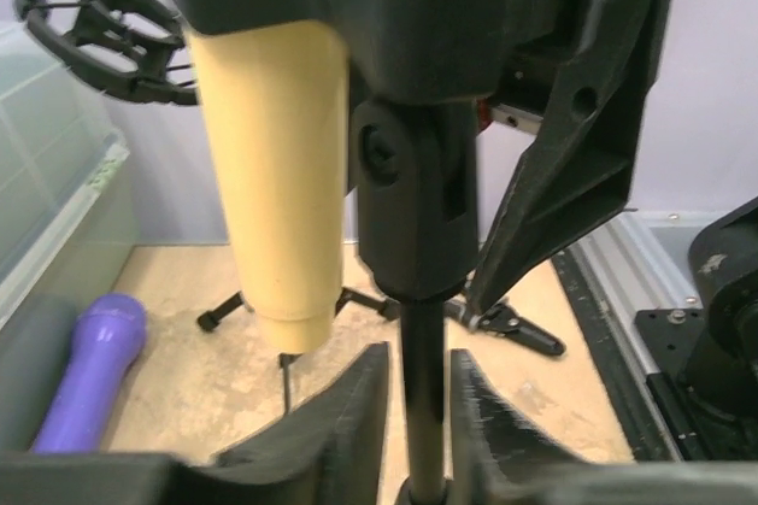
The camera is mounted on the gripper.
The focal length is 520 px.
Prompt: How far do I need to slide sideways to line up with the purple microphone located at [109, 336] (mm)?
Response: Best guess: 237mm to the left.

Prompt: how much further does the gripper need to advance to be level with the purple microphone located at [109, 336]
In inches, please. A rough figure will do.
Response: 5in more.

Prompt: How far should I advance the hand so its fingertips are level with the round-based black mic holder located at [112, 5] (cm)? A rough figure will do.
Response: Close to 22cm.

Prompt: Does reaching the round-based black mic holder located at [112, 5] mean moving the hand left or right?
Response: For the round-based black mic holder located at [112, 5], it's left.

